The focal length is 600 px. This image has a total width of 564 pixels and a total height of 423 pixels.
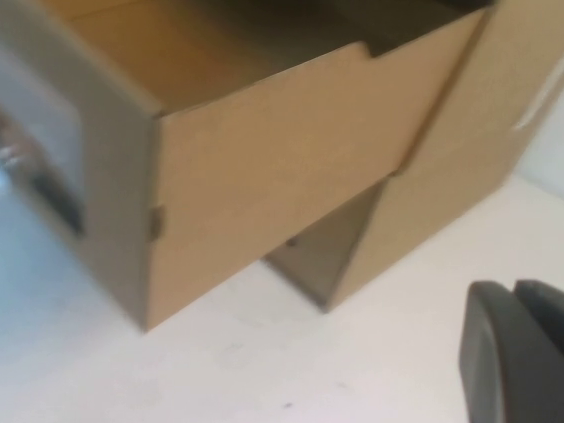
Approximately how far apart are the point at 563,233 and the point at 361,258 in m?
0.330

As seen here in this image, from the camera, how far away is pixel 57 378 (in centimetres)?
39.7

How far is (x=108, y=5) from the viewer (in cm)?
48.9

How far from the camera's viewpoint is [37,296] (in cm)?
44.2

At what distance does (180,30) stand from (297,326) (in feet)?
0.838

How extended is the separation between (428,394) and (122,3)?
1.292 ft

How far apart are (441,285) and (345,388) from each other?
16.7cm

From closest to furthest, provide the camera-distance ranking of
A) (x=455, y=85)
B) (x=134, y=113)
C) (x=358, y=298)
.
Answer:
(x=134, y=113)
(x=455, y=85)
(x=358, y=298)

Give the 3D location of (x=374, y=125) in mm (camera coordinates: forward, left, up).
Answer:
(330, -50, 47)

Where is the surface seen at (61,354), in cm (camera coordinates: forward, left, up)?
(41.1, 14.9, -9.7)

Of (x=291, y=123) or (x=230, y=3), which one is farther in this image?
(x=230, y=3)

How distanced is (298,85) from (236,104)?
0.115 ft

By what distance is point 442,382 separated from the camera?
1.554 feet

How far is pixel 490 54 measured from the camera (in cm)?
38.6

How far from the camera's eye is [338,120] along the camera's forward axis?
29.4 cm

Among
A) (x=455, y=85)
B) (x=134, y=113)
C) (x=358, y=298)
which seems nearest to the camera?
(x=134, y=113)

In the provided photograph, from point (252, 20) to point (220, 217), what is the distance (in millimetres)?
294

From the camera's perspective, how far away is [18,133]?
0.309 metres

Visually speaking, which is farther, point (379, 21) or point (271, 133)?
point (379, 21)

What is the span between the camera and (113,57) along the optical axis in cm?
44.8

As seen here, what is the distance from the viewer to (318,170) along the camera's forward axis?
0.315 m

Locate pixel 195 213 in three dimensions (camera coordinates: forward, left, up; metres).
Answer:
(0.252, 0.036, -0.001)

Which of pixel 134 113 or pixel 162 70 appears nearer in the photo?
pixel 134 113
